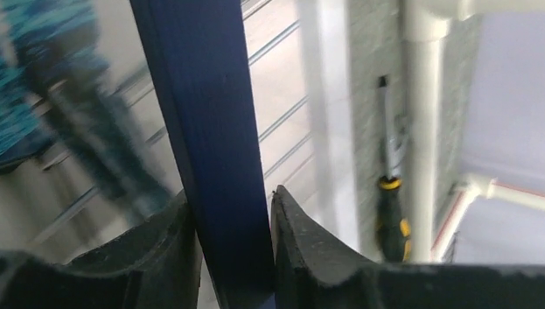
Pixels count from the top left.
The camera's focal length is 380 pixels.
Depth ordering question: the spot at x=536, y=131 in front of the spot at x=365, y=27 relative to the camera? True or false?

false

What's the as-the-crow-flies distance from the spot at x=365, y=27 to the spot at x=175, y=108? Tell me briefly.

Estimated: 0.215 meters.

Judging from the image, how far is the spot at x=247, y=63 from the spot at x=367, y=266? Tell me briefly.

Roughly 0.062 meters.

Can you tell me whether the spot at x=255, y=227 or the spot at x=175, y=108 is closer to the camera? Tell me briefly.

The spot at x=175, y=108 is in front.

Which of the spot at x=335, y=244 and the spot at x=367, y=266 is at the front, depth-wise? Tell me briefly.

The spot at x=367, y=266 is closer to the camera.

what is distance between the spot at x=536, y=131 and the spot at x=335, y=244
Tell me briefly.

Straight line: 0.588 meters.

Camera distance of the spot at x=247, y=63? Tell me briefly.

The spot at x=247, y=63 sits about 0.086 meters away.

